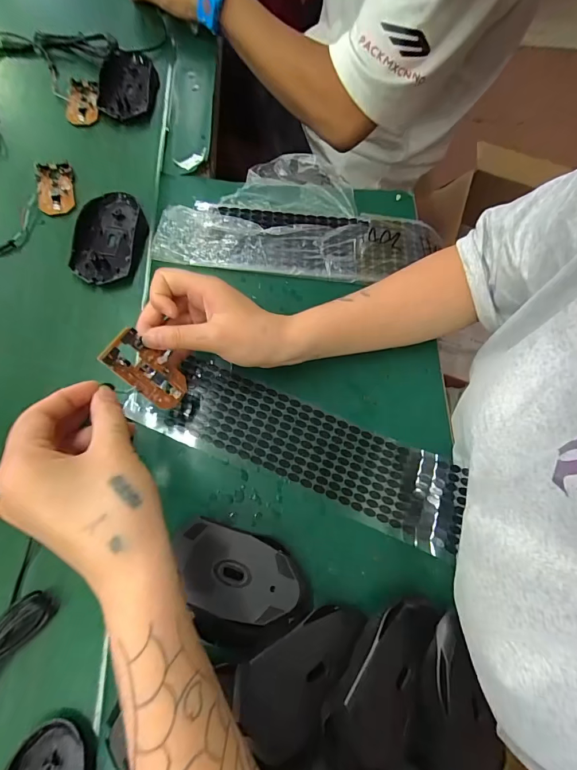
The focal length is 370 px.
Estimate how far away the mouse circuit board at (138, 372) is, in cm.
29.9
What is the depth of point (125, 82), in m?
0.458
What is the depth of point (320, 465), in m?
0.326
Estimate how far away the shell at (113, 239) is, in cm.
40.2
